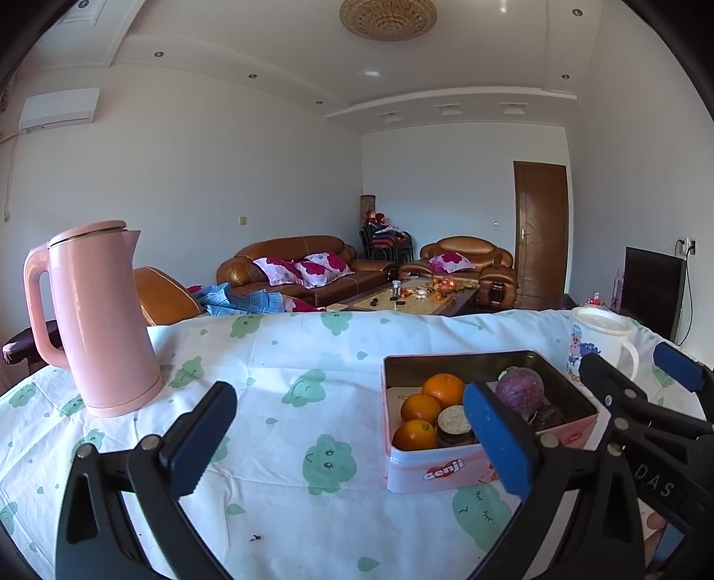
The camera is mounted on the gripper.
- point (402, 142) depth estimate: 13.2 feet
- point (539, 153) depth estimate: 9.7 feet
- point (312, 126) depth estimate: 11.0 feet
- point (178, 150) depth estimate: 6.3 feet
- point (483, 279) depth estimate: 9.7 feet
- point (525, 234) depth estimate: 11.3 feet
- point-to-point distance point (539, 153)–point (312, 126): 11.5 feet
- dist point (525, 234) to point (483, 279): 4.7 feet
